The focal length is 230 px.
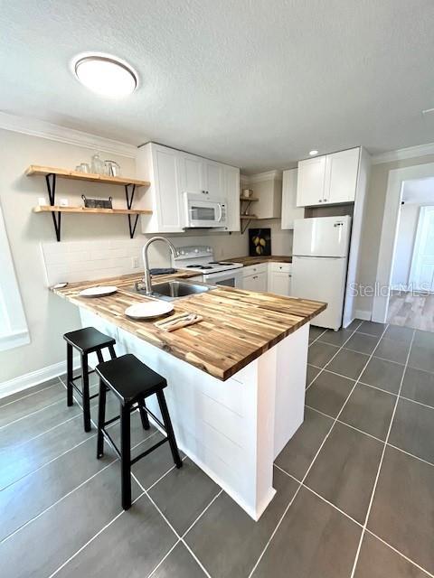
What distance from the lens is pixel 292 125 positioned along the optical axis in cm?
224

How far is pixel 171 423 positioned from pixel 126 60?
214 cm

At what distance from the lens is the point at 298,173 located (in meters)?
3.36

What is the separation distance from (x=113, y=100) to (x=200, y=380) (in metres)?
2.04

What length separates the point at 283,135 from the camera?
245 cm

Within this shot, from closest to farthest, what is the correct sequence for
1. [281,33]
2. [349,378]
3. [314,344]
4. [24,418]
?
1. [281,33]
2. [24,418]
3. [349,378]
4. [314,344]

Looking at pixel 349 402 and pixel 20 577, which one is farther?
pixel 349 402

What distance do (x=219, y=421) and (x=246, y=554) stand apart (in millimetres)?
519

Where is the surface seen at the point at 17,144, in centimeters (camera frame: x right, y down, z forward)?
(-167, -121, 196)

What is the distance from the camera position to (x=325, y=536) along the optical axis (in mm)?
1067

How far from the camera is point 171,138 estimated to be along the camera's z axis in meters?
2.46

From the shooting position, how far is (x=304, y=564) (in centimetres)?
98

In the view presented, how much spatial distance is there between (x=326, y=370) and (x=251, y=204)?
3128 millimetres

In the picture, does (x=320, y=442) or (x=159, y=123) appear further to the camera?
(x=159, y=123)

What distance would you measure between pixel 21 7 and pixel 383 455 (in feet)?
9.68

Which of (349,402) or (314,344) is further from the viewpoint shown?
(314,344)

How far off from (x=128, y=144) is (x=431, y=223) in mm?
6260

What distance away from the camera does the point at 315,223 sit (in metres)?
3.15

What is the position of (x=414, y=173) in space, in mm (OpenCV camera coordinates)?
(2495, -1456, 2967)

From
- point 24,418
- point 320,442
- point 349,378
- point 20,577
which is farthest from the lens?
point 349,378

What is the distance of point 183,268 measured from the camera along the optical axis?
3.15 metres

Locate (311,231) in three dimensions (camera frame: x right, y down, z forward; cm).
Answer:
(129, -78, 321)

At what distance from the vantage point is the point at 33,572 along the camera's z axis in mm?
983
